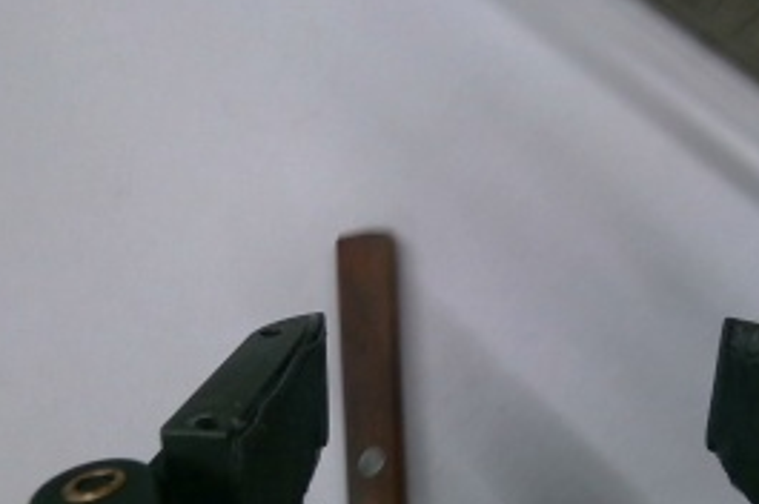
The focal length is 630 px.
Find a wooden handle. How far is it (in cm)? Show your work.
Pixel: (362, 250)
Edge pixels: (347, 432), (398, 430)
Apparent span = √((398 − 347)² + (432 − 430)²) = 51 px
Real span ≈ 1.3 cm
Distance = focal length × real span ÷ apparent span = 630 × 1.3 ÷ 51 = 16.1 cm
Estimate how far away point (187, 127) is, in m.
0.190
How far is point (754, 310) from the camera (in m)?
0.166
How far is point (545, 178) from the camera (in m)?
0.178
